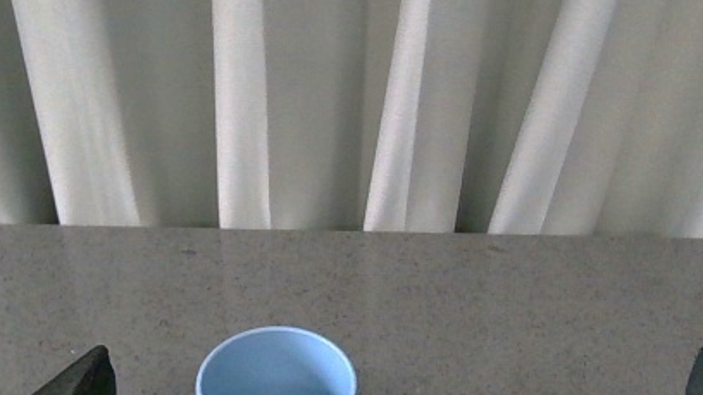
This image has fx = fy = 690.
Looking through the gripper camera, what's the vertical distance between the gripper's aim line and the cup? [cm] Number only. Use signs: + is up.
-20.2
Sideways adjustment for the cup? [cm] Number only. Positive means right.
-4.0
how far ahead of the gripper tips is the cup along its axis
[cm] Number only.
21.5
